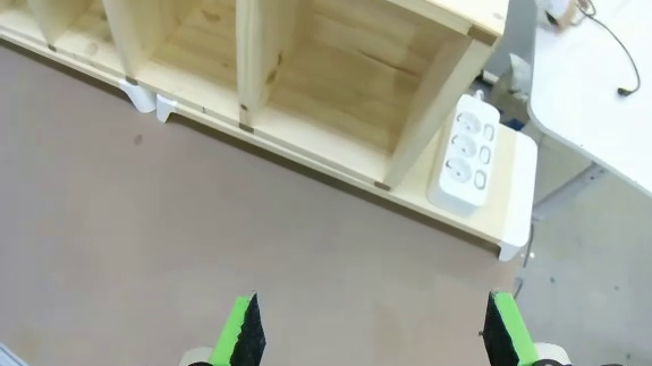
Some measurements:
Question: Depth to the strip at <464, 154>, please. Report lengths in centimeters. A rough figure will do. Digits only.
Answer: 54

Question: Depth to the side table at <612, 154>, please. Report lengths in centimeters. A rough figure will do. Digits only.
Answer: 77

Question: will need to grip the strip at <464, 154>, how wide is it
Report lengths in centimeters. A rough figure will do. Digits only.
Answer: 8

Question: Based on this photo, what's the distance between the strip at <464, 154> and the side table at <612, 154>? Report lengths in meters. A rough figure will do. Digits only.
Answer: 0.46

